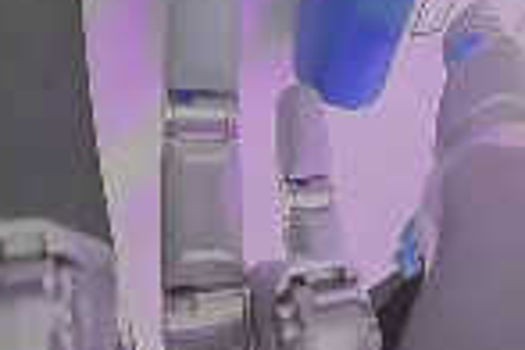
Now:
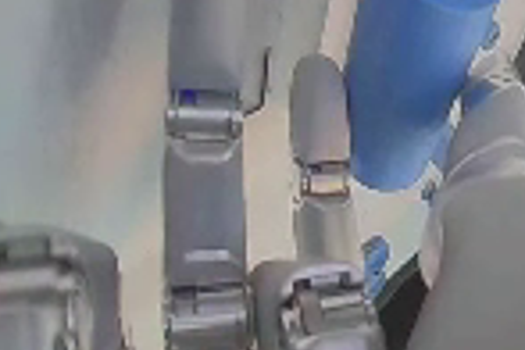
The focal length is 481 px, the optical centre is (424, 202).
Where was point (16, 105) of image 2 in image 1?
out of view
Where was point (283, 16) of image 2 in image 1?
out of view
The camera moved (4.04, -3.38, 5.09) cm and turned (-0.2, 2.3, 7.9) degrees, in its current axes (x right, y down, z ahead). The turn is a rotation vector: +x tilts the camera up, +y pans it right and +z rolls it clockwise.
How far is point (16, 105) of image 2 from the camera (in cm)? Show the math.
In image 1: out of view, so can't triangulate
Depth by eye ≈ 8.2 cm
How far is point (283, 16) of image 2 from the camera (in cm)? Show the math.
In image 1: out of view, so can't triangulate
Depth by eye ≈ 12.4 cm
